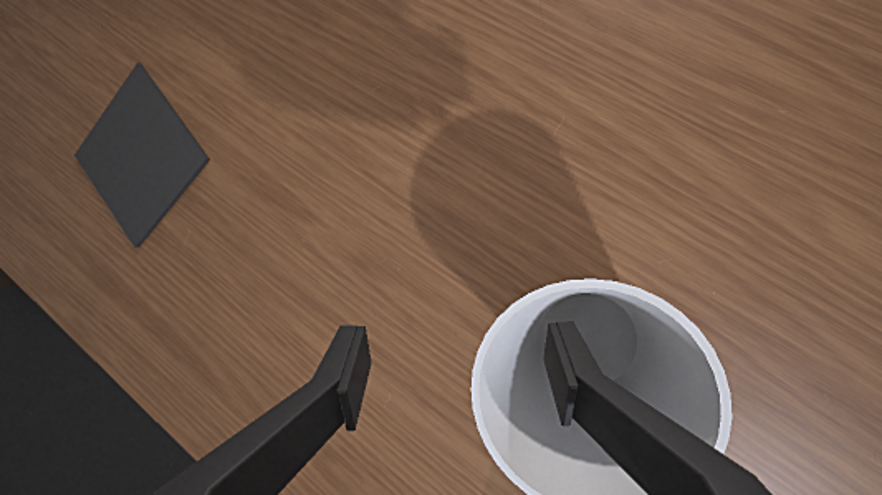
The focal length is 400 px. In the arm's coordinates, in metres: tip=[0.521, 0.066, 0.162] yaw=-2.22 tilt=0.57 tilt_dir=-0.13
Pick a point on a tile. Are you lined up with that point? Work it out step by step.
Tile: at (141, 156)
Where the gripper would land: (522, 291)
Gap right in the image: about -0.304 m
Gap up in the image: about 0.102 m
Image right, in the arm's axes = (cos(yaw), sin(yaw)) = (cos(-2.22), sin(-2.22)) = (-0.605, -0.797)
Image up, in the arm's axes = (-sin(yaw), cos(yaw)) = (0.797, -0.605)
Move = gap right * image right + gap up * image up = -0.304 * (-0.605, -0.797) + 0.102 * (0.797, -0.605) = (0.265, 0.181) m
New position = tip + move = (0.521, 0.066) + (0.265, 0.181) = (0.786, 0.247) m
Distance to move = sqrt(0.265^2 + 0.181^2) = 0.321 m
Lined up (within 0.02 m)? 0.321 >= 0.02, so no
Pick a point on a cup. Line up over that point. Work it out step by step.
Cup: at (623, 356)
Where the gripper would land: (522, 291)
Gap right in the image: about 0.057 m
Gap up in the image: about -0.035 m
Image right, in the arm's axes = (cos(yaw), sin(yaw)) = (cos(-2.22), sin(-2.22)) = (-0.605, -0.797)
Image up, in the arm's axes = (-sin(yaw), cos(yaw)) = (0.797, -0.605)
Move = gap right * image right + gap up * image up = 0.057 * (-0.605, -0.797) + (-0.035) * (0.797, -0.605) = (-0.062, -0.024) m
New position = tip + move = (0.521, 0.066) + (-0.062, -0.024) = (0.459, 0.042) m
Distance to move = sqrt((-0.062)^2 + (-0.024)^2) = 0.066 m
Lined up to begin with (within 0.02 m)? 0.066 >= 0.02, so no
